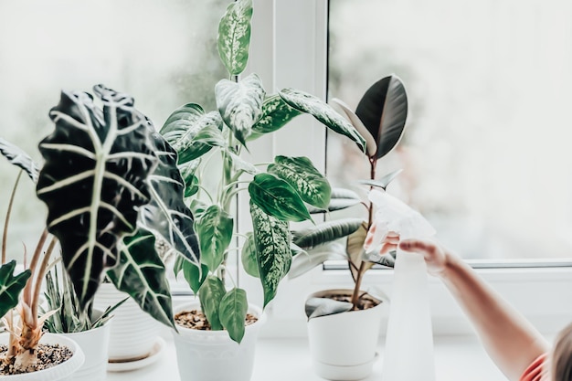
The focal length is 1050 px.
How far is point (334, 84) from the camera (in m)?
1.853
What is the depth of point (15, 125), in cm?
183.6
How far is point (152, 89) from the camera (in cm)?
184.5
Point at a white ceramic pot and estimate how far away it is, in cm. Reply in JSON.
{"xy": [127, 325], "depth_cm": 168.5}
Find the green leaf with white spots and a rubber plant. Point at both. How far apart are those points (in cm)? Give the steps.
Green leaf with white spots: at (270, 249), depth: about 147.9 cm
Rubber plant: at (327, 236), depth: about 164.7 cm
Gap across the image: about 8.7 cm
Depth gap = 164.7 - 147.9 = 16.8 cm
Straight-line distance = sqrt(gap across the image^2 + depth gap^2) = sqrt(8.7^2 + 16.8^2) = 18.9 cm
